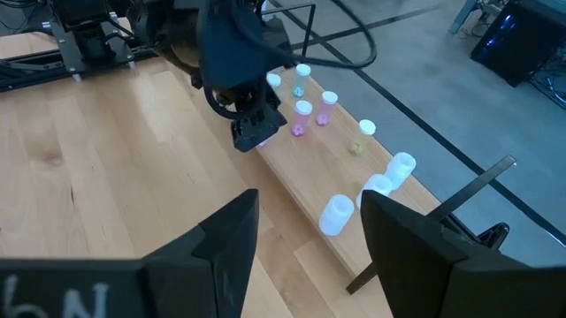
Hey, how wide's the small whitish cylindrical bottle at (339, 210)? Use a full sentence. The real width of the small whitish cylindrical bottle at (339, 210) is roughly 3.1 centimeters.
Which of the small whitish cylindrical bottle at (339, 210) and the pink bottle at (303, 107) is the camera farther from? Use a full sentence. Between the pink bottle at (303, 107) and the small whitish cylindrical bottle at (339, 210), the one that lies farther from the camera is the pink bottle.
